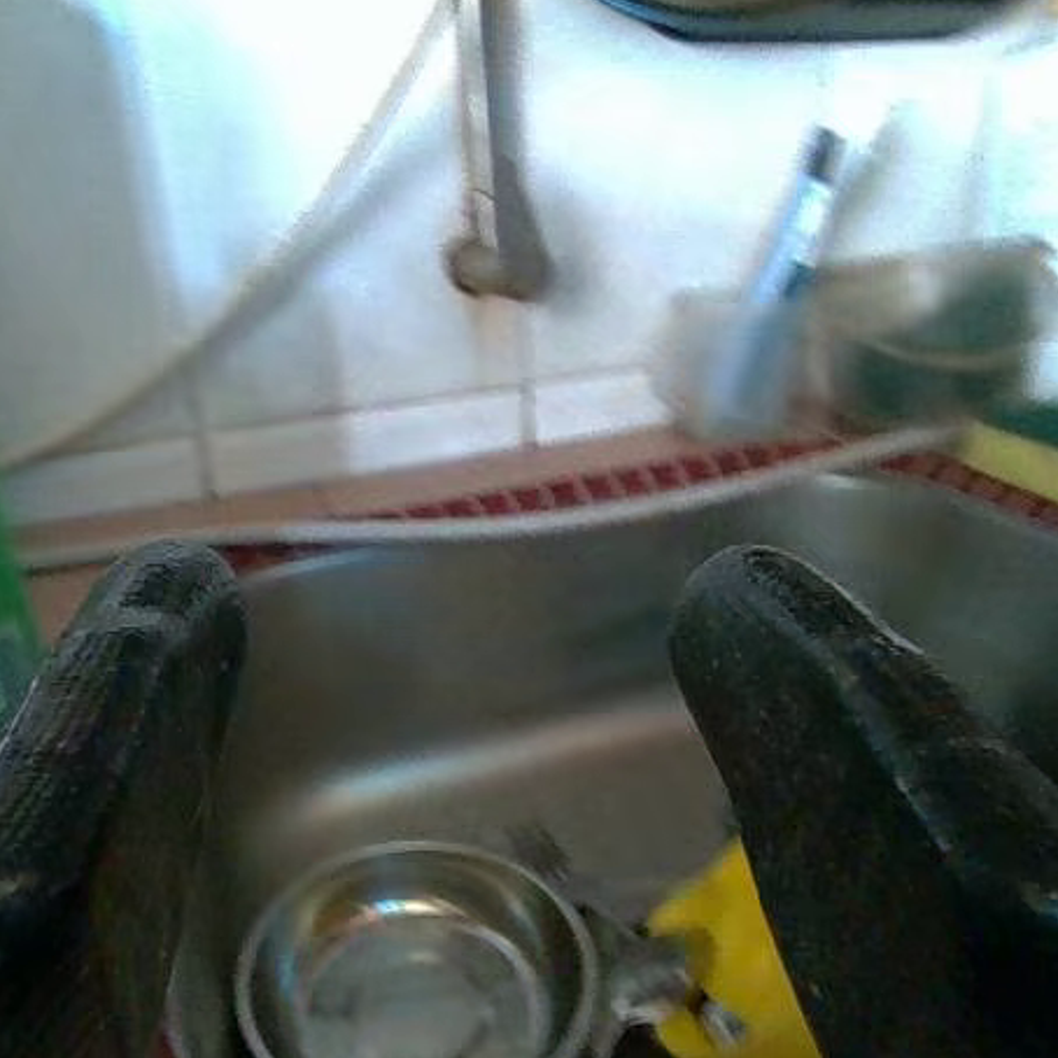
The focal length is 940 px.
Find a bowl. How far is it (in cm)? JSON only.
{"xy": [420, 993], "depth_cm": 39.2}
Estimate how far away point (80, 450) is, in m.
0.48
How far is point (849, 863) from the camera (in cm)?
7.1
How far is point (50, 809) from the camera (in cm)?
6.0
